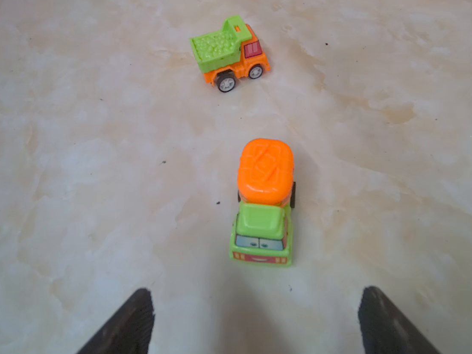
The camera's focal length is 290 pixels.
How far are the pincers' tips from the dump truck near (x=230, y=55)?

approx. 13.6 cm

